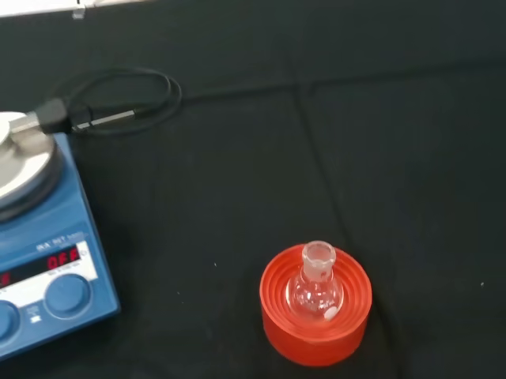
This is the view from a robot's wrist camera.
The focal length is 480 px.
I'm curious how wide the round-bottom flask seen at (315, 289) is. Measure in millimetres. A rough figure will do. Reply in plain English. The physical width of the round-bottom flask seen at (315, 289) comes out to 41 mm.
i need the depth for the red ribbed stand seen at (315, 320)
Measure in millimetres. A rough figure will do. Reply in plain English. The distance from the camera to the red ribbed stand seen at (315, 320) is 406 mm.
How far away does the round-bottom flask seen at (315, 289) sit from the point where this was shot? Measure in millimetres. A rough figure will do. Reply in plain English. The camera is separated from the round-bottom flask seen at (315, 289) by 401 mm.
